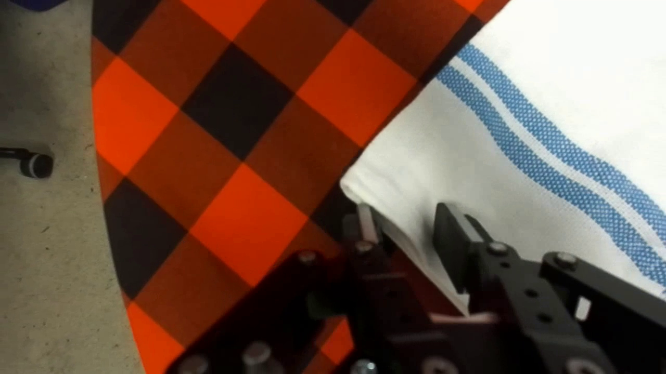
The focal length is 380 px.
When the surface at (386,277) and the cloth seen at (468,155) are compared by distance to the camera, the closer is the surface at (386,277).
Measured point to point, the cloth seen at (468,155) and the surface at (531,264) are 5.4 centimetres apart.
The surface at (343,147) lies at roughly 17.5 centimetres from the camera.
